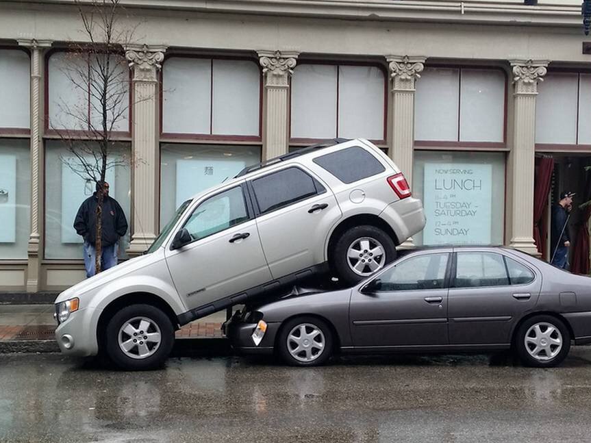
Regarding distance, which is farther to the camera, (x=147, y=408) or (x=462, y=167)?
(x=462, y=167)

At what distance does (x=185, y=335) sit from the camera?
11.3 metres

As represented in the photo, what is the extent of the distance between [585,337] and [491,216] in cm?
663

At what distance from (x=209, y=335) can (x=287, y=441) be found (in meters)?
5.07

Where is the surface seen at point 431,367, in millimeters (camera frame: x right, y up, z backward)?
(1629, -1743, -9654)

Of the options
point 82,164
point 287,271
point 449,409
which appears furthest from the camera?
point 82,164

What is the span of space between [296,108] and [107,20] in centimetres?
386

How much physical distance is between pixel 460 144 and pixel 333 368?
7.64 m

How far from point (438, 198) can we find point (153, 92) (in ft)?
19.0

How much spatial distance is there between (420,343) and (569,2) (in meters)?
9.31

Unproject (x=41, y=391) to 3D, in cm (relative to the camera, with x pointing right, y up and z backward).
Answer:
(-262, -176, -840)

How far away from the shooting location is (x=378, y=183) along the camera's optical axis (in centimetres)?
989

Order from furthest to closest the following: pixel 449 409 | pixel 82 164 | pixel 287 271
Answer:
pixel 82 164, pixel 287 271, pixel 449 409

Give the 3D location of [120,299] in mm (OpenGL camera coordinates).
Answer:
(-2017, -902, -9390)

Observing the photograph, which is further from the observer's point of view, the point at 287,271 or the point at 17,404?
the point at 287,271

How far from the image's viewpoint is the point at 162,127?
15.2 metres

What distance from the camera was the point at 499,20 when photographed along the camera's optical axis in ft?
50.1

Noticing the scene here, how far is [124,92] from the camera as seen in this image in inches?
584

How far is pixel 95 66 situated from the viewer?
49.7ft

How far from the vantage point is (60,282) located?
14.9 metres

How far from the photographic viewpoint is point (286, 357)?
9382 mm

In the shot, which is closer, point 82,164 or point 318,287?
point 318,287

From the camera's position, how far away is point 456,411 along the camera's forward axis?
7371mm
